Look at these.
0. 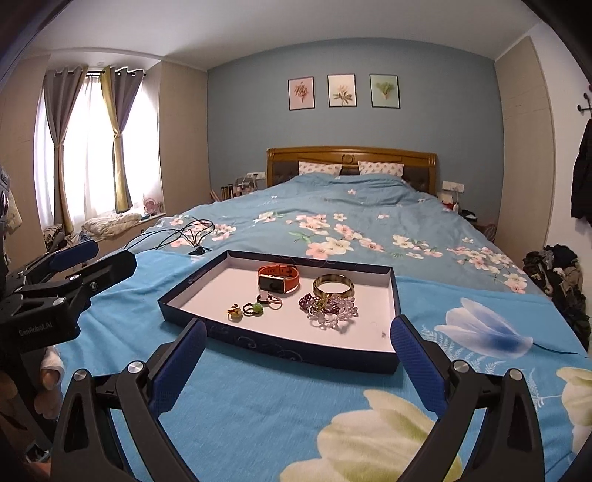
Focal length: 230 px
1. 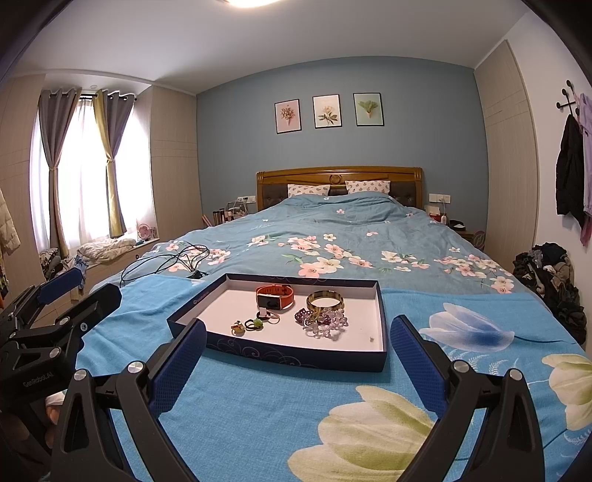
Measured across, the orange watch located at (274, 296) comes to 0.06m.
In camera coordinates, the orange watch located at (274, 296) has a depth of 0.36m.
